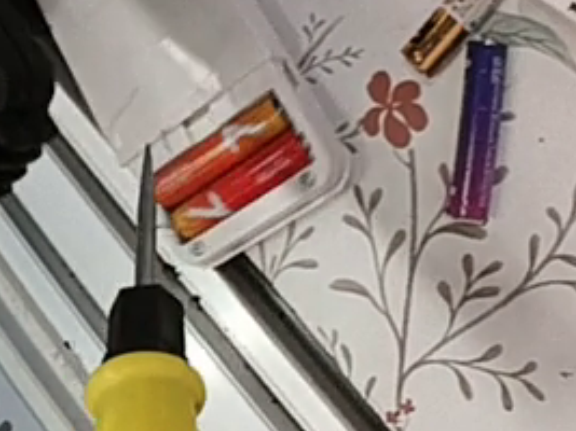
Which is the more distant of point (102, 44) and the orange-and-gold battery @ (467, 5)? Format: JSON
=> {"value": "point (102, 44)"}
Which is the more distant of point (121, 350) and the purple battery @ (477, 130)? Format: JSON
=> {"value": "purple battery @ (477, 130)"}
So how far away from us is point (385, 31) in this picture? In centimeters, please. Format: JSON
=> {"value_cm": 18.7}
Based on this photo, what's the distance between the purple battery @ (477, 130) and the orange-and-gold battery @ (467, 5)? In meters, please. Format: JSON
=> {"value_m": 0.030}
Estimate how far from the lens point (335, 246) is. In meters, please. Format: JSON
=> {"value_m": 0.197}
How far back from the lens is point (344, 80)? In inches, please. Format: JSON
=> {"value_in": 7.6}
